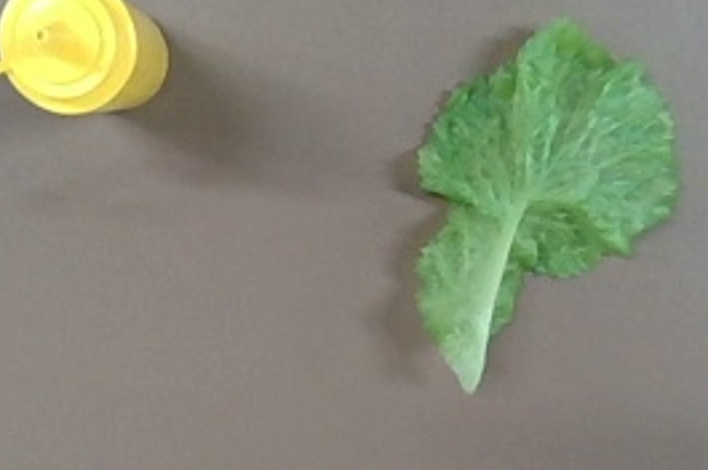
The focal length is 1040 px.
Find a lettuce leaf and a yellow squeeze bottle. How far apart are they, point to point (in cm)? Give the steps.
Lettuce leaf: pixel (546, 177), depth ≈ 48.5 cm
Yellow squeeze bottle: pixel (76, 38), depth ≈ 34.3 cm
Gap in the image plane ≈ 19.3 cm
Depth gap = 48.5 - 34.3 = 14.2 cm
Distance = sqrt(gap in the image plane^2 + depth gap^2) = sqrt(19.3^2 + 14.2^2) = 24.0 cm
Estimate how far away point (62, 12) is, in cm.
34.1
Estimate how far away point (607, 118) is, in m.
0.488
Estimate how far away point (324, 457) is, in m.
0.543
